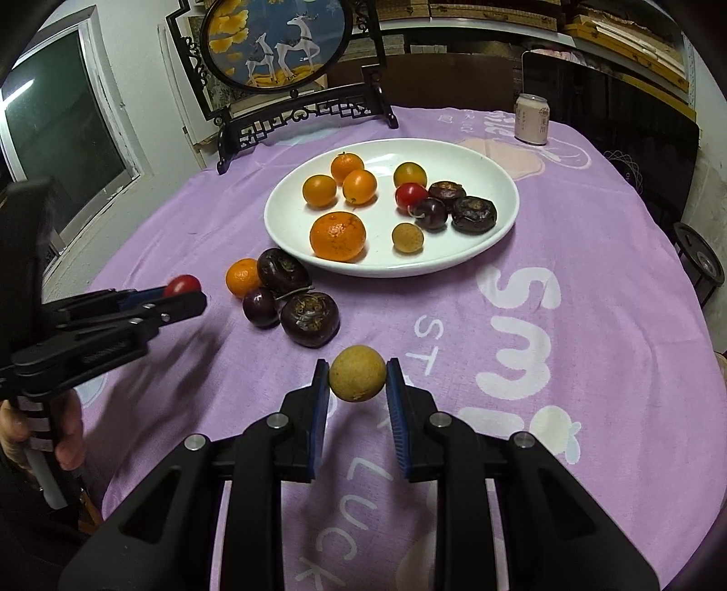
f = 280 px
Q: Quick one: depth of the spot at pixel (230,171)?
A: 49.5 cm.
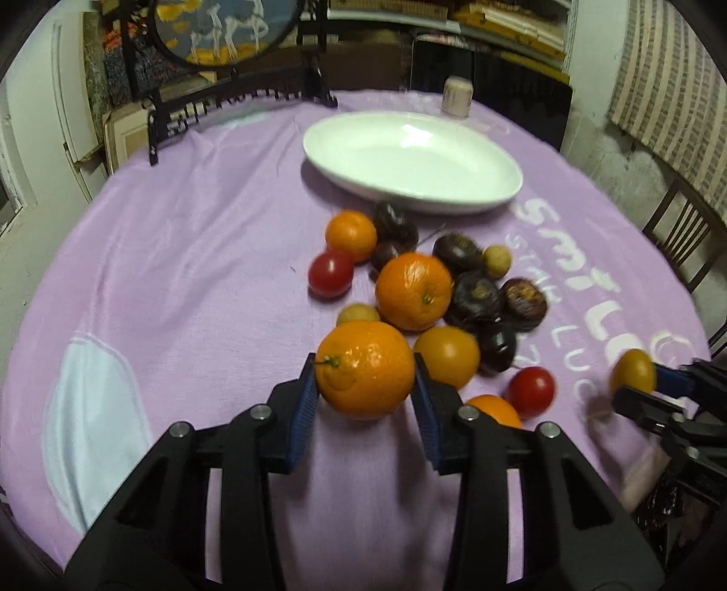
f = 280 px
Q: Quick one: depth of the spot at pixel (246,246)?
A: 20.8 cm.
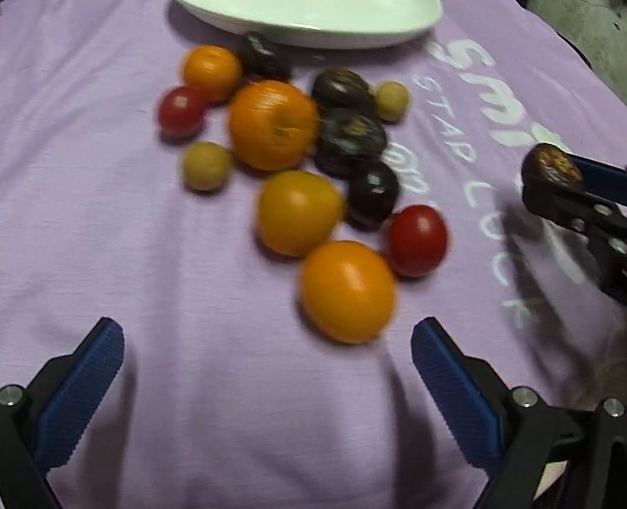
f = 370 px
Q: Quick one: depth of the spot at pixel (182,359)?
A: 13.3 cm.
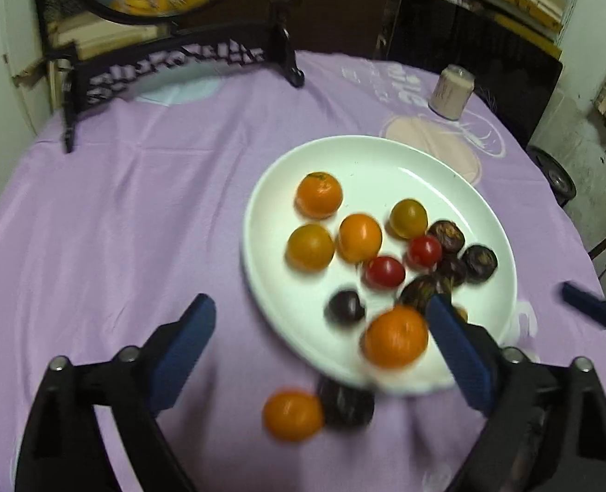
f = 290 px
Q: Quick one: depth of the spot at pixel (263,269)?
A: 20.3 cm.
